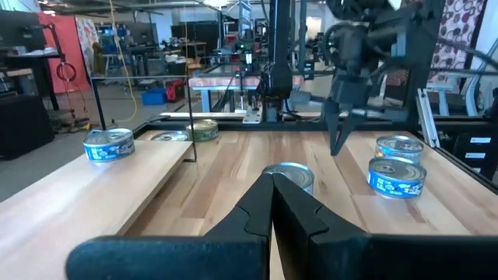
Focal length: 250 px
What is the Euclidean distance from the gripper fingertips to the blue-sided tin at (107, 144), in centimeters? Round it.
About 42 centimeters
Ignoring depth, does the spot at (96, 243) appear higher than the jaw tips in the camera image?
No
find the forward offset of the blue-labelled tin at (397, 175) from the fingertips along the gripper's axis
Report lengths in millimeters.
About 262 millimeters
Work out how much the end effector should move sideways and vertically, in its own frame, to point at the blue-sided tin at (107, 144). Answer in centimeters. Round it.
Left by 26 centimeters and down by 10 centimeters
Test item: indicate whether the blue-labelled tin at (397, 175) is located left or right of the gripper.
Right
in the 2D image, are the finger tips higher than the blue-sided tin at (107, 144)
No
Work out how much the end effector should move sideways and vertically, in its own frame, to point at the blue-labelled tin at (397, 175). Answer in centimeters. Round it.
Right by 22 centimeters and down by 13 centimeters
